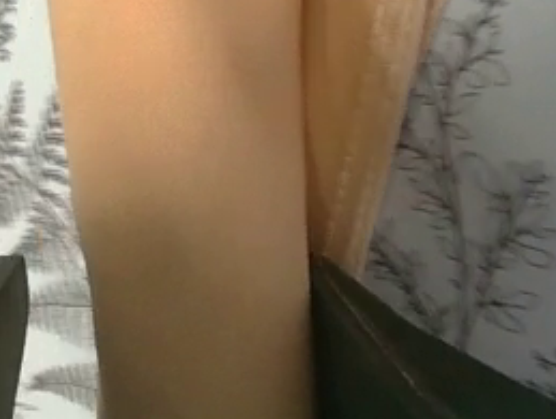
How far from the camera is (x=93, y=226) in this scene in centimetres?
14.1

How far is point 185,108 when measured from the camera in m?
0.130

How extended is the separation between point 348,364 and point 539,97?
0.158 ft

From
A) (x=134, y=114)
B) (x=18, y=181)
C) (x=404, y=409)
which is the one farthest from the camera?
(x=18, y=181)

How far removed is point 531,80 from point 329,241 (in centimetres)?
4.4

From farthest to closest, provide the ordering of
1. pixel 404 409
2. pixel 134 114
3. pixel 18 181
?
pixel 18 181
pixel 134 114
pixel 404 409

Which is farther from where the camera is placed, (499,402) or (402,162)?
(402,162)

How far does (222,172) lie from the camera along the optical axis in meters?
0.131

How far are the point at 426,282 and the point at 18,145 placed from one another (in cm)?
11.2

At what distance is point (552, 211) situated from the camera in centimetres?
13.0

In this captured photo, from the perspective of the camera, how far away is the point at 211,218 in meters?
0.132

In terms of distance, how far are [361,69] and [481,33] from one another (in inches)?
0.79

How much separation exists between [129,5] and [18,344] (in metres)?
0.060

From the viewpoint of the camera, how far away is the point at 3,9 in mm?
199

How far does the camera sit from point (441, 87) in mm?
136

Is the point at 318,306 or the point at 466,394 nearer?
the point at 466,394

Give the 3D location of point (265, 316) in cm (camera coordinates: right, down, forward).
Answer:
(-0.2, 1.7, 13.5)

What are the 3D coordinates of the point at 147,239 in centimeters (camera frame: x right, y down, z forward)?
(-2.1, 0.5, 13.4)

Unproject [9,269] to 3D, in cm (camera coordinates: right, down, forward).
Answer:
(-4.4, 1.0, 13.4)

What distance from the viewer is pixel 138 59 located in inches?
5.15

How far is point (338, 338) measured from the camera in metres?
0.120

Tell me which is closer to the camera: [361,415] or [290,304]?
[361,415]
